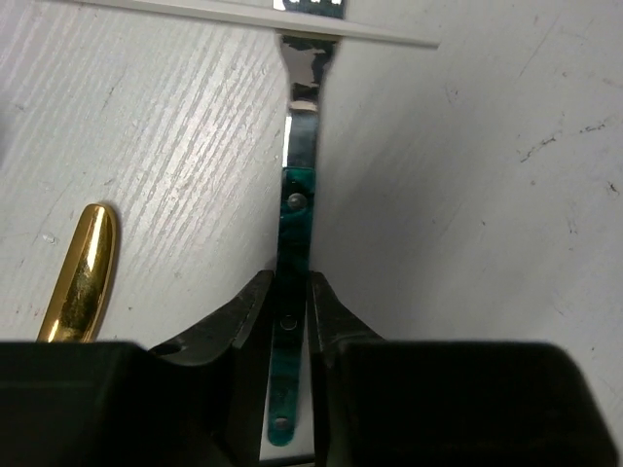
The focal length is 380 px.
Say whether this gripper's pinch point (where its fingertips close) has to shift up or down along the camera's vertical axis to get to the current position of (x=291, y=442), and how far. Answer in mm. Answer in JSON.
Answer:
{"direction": "down", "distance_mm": 73}

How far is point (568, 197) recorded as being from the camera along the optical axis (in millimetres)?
153

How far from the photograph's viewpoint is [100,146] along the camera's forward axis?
13.6 centimetres

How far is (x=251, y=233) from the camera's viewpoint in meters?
0.15

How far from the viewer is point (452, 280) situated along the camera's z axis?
0.16 m

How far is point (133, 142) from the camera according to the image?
0.449 ft

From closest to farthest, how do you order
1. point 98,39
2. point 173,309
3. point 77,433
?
point 77,433, point 98,39, point 173,309

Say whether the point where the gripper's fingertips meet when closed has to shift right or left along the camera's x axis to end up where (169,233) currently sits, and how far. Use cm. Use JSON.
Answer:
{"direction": "left", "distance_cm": 4.6}

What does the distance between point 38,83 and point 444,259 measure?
0.16m

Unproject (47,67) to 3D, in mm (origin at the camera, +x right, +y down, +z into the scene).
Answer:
(-88, -58, 130)

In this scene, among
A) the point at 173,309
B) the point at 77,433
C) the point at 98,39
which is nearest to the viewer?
the point at 77,433

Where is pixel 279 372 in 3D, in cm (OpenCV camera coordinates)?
(-1.0, 5.4, 15.4)

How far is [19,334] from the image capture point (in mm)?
149

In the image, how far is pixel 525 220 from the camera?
154mm

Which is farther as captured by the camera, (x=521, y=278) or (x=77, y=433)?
(x=521, y=278)

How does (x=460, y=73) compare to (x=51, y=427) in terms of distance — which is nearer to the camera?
(x=51, y=427)

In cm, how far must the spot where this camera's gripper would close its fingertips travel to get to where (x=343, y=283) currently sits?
2.1

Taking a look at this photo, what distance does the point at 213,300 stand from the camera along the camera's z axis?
151mm

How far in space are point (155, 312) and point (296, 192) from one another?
74mm

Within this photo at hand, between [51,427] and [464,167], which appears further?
[464,167]

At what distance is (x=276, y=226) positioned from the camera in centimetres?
14.7

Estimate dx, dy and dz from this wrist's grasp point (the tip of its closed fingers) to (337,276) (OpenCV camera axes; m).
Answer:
(0.019, -0.001, 0.003)

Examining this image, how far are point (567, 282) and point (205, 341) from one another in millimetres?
155

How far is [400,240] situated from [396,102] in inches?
2.06

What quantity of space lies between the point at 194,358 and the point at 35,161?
4.50 inches

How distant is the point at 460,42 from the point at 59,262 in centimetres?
17.0

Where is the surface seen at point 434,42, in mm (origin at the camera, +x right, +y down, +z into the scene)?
(47, -70, 137)
